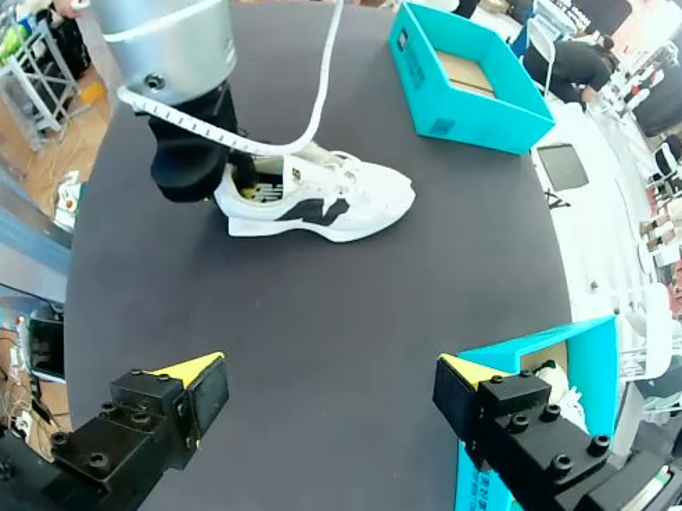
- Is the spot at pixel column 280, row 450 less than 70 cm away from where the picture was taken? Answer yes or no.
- Yes.
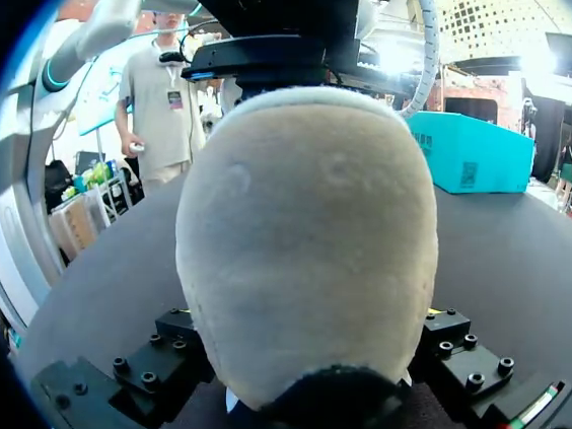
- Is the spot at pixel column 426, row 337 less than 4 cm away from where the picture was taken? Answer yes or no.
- No.
